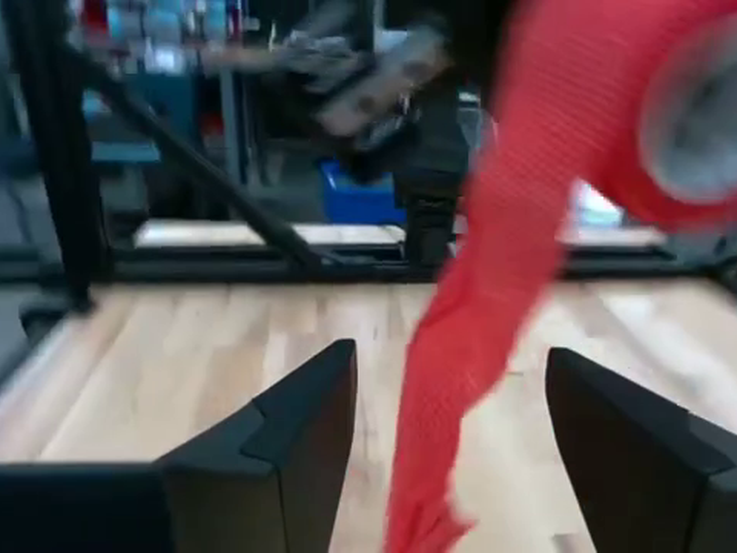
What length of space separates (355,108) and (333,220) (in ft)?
5.888

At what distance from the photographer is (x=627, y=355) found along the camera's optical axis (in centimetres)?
44.3

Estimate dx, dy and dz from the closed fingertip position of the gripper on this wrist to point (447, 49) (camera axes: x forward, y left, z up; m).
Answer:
(0.056, -0.007, 0.095)

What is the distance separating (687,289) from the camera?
1.868ft

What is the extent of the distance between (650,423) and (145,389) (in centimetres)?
38.6

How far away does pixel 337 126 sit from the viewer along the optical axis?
17.0 centimetres

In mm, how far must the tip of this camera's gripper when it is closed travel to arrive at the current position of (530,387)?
321

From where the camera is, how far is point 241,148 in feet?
7.671

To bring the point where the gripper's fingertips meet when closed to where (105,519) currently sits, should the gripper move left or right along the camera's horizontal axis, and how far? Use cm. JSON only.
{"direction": "left", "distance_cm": 3.9}

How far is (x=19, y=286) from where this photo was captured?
20.35 inches

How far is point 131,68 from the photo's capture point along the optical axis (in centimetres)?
204.0

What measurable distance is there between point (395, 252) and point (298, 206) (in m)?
1.712

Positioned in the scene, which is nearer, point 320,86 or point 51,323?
point 320,86

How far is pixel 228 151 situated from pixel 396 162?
2.263 metres

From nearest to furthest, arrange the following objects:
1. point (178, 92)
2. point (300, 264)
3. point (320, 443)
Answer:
point (320, 443)
point (300, 264)
point (178, 92)

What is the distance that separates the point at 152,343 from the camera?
440mm

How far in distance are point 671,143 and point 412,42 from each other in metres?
0.102

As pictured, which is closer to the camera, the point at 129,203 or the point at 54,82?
the point at 54,82

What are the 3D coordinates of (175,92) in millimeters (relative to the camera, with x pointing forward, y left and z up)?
(2024, 759, 727)

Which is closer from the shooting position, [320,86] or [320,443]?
[320,443]

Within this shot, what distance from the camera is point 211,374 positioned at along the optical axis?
40.6cm

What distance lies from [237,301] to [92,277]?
0.148 m

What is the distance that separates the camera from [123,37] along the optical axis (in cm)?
202.5

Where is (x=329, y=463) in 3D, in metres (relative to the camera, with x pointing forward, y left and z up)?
(0.082, 0.006, -0.031)

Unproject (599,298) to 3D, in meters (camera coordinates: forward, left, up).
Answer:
(0.542, -0.263, -0.025)

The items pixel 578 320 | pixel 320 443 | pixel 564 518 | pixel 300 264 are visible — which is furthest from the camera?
pixel 300 264

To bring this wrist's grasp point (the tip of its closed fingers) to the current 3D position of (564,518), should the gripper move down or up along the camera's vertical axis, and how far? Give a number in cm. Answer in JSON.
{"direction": "down", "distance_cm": 12.8}
